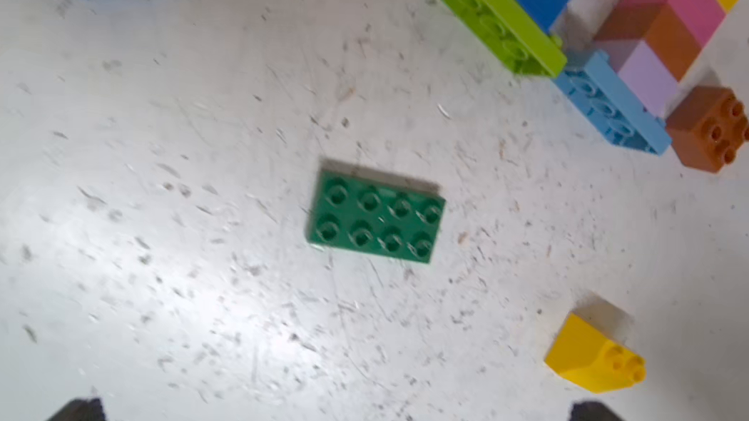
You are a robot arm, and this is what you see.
Edge to edge, how wide is the long green brick at column 376, row 215?
About 0.033 metres.
Camera distance of the long green brick at column 376, row 215?
About 0.222 metres.
What is the real-world size of the long green brick at column 376, row 215 at its longest?
About 0.063 metres.
How far away from the viewer does the brown brick at column 709, row 129 sit?
About 0.245 metres.
